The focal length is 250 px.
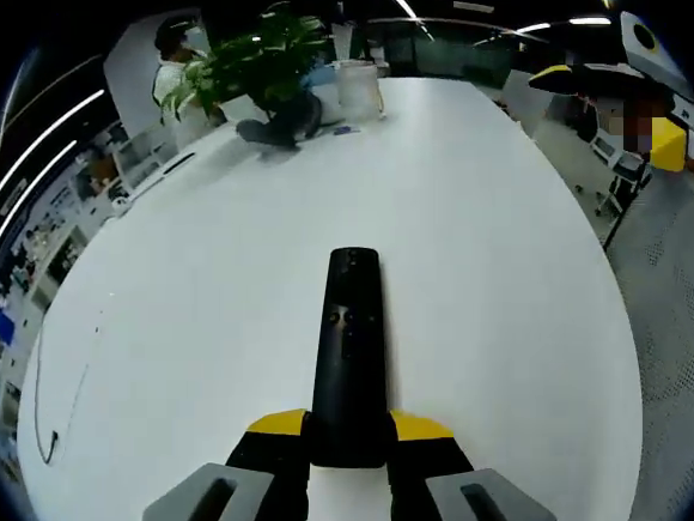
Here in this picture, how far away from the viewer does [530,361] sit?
0.400 feet

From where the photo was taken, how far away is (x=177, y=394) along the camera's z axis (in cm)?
14.5

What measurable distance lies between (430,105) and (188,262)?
62.7 cm

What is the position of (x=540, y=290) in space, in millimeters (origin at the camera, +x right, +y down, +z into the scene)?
(151, 19, 155)

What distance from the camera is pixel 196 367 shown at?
0.161m

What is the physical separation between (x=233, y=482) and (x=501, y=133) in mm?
567

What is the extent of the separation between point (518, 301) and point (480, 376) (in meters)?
0.067

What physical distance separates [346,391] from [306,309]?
3.30 inches

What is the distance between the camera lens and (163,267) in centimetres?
26.0

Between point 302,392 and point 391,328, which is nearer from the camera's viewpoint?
point 302,392

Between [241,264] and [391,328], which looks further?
[241,264]

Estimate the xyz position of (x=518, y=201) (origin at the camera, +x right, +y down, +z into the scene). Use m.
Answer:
(0.189, -0.070, 0.230)

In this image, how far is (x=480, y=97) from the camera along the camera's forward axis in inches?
24.96

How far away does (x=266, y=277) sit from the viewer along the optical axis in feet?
0.694

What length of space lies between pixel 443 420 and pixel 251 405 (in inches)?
4.68

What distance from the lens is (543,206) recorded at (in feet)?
0.723

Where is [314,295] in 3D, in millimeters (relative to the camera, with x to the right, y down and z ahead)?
(-25, 26, 189)

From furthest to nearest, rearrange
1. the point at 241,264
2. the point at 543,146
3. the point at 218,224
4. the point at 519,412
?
the point at 543,146 > the point at 218,224 > the point at 241,264 > the point at 519,412

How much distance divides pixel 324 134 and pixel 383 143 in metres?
0.139

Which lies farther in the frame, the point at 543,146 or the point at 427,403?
the point at 543,146

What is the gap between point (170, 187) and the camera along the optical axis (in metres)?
0.483

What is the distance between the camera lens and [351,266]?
16.1cm

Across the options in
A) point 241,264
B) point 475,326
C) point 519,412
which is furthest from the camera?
point 241,264
